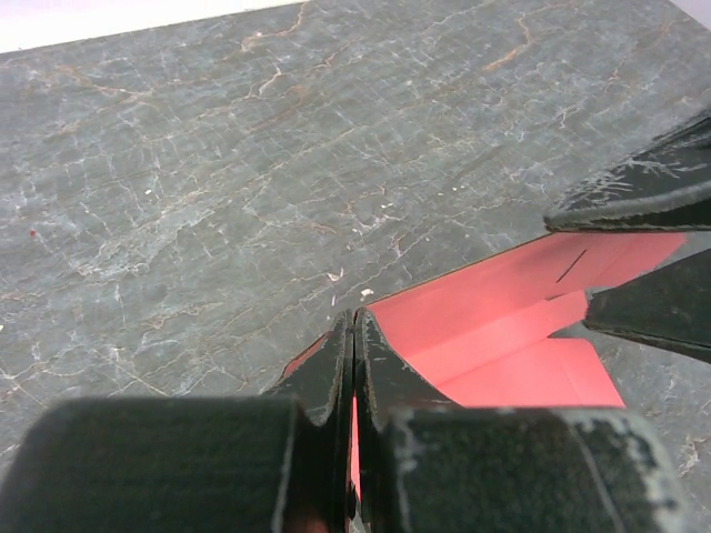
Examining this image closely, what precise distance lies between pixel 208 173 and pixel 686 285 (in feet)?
1.019

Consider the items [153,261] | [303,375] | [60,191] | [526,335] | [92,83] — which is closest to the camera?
[303,375]

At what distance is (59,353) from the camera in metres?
0.261

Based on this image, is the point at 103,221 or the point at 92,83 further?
the point at 92,83

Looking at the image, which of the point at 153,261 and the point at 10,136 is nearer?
the point at 153,261

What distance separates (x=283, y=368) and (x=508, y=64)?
14.49 inches

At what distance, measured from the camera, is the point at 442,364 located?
0.252 m

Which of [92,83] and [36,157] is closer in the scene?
[36,157]

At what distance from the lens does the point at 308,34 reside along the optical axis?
437 millimetres

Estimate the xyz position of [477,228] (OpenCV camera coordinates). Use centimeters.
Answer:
(8.6, -2.9, 32.7)

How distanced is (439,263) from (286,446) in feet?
0.925

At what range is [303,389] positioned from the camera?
84 millimetres

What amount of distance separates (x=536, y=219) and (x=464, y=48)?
218 mm

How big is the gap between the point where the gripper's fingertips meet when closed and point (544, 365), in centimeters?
16.7

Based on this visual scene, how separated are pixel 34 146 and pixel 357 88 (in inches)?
10.65

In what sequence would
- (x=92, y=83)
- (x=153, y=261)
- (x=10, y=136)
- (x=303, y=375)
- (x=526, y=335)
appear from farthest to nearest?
(x=92, y=83) → (x=10, y=136) → (x=153, y=261) → (x=526, y=335) → (x=303, y=375)

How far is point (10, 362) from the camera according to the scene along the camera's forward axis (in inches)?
10.09

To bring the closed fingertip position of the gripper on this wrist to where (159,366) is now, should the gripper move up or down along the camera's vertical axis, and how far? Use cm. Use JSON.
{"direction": "down", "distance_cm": 4.0}

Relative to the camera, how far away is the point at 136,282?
28.8cm

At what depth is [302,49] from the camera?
42.4 centimetres

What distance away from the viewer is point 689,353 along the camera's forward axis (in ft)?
0.407

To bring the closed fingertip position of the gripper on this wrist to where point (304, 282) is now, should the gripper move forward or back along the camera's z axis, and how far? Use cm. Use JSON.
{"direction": "forward", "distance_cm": 14.6}

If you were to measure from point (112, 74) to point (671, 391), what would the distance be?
50.5cm

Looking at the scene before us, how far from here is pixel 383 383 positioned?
0.088 metres

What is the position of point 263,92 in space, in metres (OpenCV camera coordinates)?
(-0.089, -0.157, 0.389)

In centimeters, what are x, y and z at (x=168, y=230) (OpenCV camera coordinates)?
(-13.9, -2.6, 31.0)

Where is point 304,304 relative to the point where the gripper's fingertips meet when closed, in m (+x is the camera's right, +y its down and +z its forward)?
(-0.035, 0.005, 0.138)
